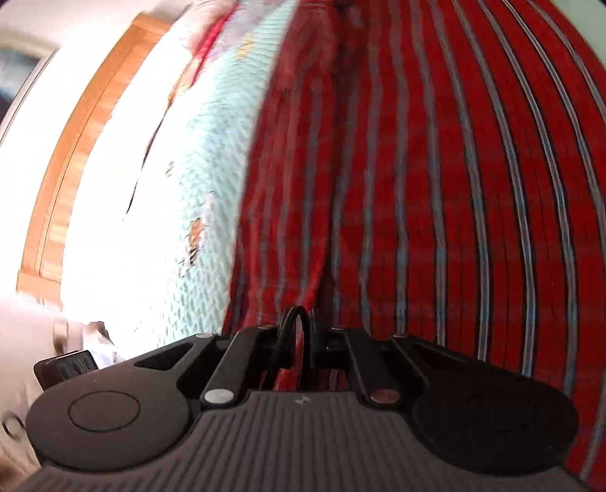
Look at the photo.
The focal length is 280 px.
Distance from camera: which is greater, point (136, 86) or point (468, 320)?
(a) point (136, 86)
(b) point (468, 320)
(a) point (136, 86)

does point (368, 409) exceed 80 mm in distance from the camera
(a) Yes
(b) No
(b) No

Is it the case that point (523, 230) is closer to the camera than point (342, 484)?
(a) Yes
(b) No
(b) No

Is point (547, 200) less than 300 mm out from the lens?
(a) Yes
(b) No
(a) Yes

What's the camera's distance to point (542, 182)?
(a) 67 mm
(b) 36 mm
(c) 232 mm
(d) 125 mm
(d) 125 mm

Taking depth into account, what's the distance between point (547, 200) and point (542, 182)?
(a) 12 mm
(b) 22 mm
(a) 12 mm

